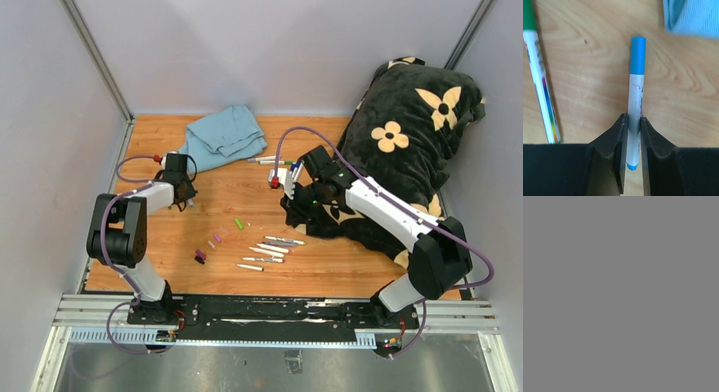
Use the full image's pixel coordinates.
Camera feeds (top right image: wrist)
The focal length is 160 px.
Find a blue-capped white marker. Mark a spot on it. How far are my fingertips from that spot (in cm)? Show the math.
Where the fingertips would meet: at (634, 119), depth ≈ 14.9 cm
Blue-capped white marker: at (636, 90), depth ≈ 13.4 cm
Forward = object depth - fingertip depth = 13.4 - 14.9 = -1.5 cm
Right of the fingertips ≈ 0.2 cm
Down from the fingertips ≈ -2.6 cm
Total distance = √(forward² + right² + down²) = √((-1.5)² + 0.2² + (-2.6)²) = 3.0 cm
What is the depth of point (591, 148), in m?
0.039
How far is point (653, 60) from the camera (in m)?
0.144
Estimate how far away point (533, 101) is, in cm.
14.0
